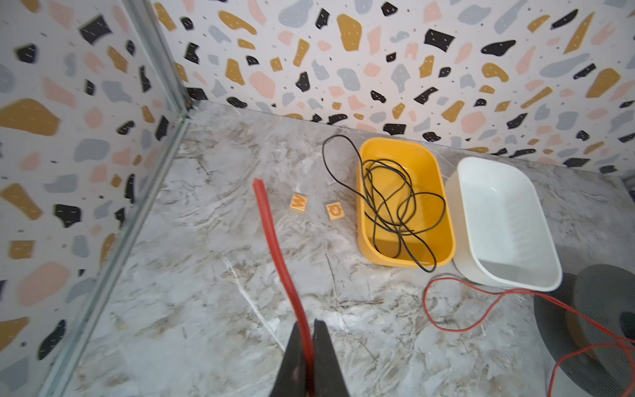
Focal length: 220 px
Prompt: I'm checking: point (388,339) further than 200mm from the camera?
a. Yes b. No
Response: a

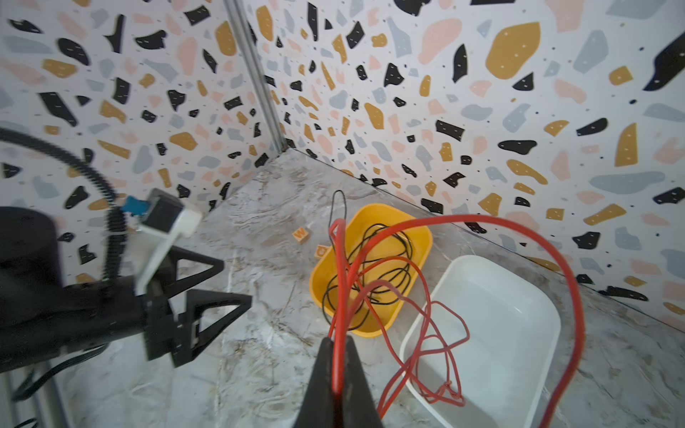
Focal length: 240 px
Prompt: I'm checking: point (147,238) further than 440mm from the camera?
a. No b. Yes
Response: a

